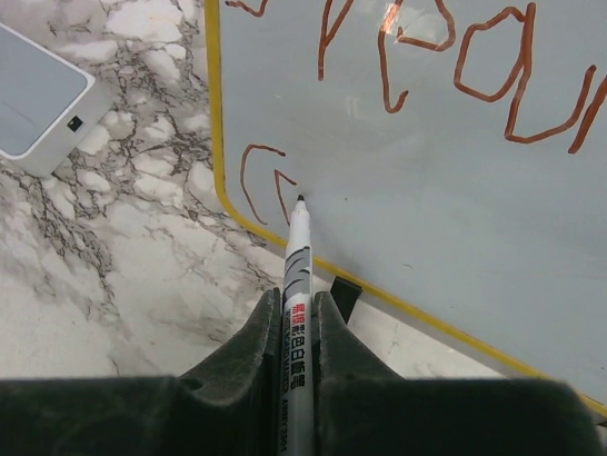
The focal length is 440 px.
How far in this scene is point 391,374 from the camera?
8.3 centimetres

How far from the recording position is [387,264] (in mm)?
183

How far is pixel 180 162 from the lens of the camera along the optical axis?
269mm

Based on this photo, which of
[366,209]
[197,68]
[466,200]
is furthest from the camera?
[197,68]

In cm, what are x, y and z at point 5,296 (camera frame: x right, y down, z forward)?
(-16.9, 3.9, 25.0)

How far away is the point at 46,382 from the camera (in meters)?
0.036

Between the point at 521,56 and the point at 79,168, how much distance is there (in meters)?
0.256

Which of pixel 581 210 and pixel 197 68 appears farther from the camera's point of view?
pixel 197 68

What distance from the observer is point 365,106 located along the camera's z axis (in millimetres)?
143

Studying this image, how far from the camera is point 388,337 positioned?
8.57 inches

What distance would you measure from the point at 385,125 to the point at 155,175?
171mm

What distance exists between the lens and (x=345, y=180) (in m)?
0.167

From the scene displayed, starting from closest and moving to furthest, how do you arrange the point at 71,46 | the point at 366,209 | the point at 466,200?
1. the point at 466,200
2. the point at 366,209
3. the point at 71,46

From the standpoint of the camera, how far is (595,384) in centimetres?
16.7

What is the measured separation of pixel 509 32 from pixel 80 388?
0.389 feet

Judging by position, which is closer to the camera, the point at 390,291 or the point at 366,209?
the point at 366,209

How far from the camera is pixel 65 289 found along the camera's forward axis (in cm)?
24.8

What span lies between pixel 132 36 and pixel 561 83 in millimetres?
290

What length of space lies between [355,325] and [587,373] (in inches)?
4.09

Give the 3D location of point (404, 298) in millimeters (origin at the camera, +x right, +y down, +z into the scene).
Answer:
(45, 31, 191)

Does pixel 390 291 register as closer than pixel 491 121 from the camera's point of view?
No

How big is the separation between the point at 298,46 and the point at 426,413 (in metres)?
0.131

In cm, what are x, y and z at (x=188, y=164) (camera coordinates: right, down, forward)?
(-6.9, -3.8, 26.8)
